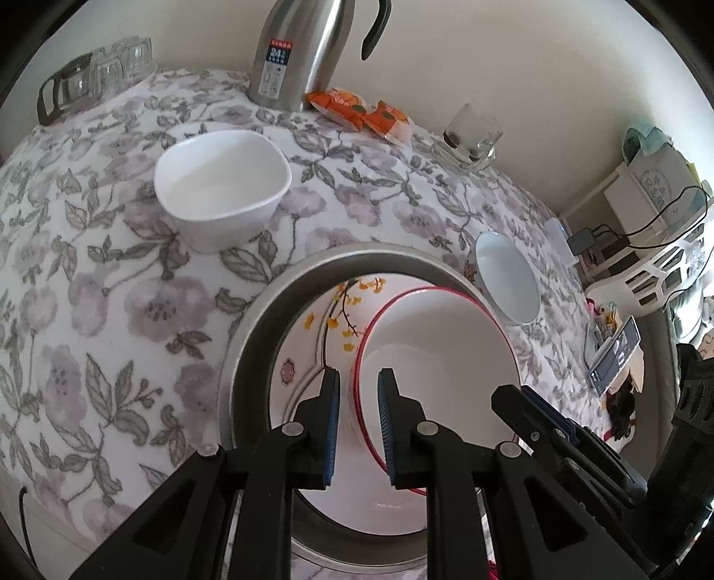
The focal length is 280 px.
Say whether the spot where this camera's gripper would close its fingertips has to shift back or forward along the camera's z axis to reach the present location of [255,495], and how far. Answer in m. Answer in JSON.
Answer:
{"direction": "back", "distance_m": 0.079}

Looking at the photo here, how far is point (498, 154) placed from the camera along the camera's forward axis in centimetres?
50.0

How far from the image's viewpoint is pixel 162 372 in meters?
0.163

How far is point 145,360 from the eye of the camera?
0.526ft

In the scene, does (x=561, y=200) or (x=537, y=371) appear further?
(x=561, y=200)

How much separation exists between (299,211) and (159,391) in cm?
21.0

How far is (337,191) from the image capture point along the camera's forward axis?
292mm

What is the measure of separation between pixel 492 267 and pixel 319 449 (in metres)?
0.305

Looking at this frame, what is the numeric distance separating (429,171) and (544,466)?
40.2 cm

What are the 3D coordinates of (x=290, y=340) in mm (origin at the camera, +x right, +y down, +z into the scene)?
(-38, 19, 155)

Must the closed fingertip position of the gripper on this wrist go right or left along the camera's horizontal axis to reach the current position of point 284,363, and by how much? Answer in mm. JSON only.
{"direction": "left", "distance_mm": 41}

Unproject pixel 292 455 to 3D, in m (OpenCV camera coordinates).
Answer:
(-0.019, 0.044, 0.071)

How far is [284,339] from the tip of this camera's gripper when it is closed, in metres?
0.048

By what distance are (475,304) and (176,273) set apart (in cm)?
22.8

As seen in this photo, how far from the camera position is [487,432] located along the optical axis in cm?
14.7

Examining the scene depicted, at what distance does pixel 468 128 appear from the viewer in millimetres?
342

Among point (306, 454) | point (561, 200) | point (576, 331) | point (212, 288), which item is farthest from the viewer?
point (561, 200)

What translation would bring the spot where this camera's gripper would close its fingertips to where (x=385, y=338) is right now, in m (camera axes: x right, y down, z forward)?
(0.019, -0.015, 0.040)

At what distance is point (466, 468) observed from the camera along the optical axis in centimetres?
6.1

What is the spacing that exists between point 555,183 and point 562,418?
2.274 feet

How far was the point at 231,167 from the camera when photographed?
0.224 metres

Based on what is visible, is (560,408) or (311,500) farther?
(560,408)

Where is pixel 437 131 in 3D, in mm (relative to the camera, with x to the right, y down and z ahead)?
(174, -376, 482)

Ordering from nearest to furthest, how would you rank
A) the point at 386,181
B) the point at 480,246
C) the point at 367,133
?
the point at 480,246 < the point at 386,181 < the point at 367,133

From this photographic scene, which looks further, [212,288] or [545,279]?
[545,279]

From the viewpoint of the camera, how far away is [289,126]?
31.4 cm

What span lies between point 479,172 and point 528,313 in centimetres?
33.3
